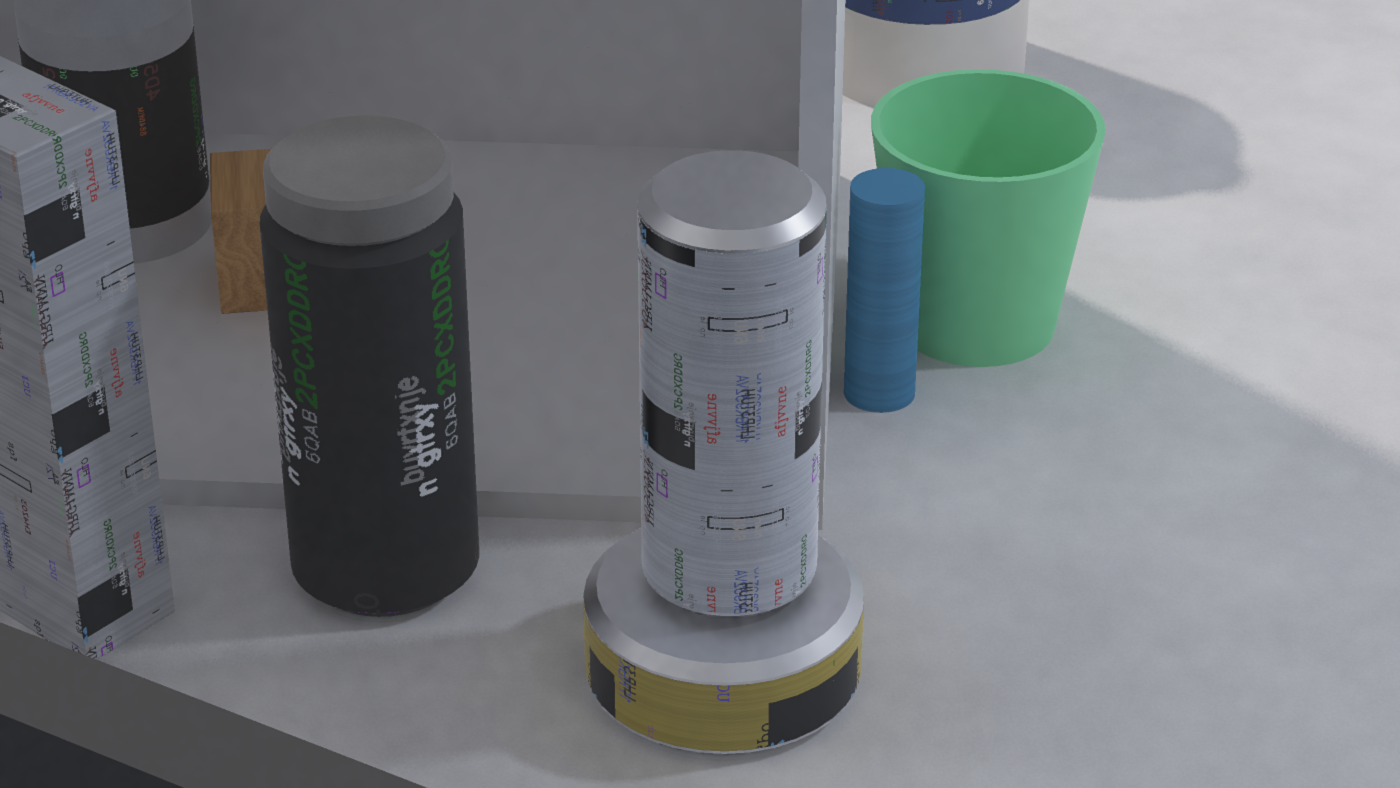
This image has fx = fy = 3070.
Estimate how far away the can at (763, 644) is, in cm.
92.0
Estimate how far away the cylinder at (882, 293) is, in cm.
109.5
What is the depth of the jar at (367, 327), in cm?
97.0
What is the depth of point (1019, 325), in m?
1.082
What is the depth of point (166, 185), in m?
1.120
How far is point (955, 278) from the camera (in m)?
1.067
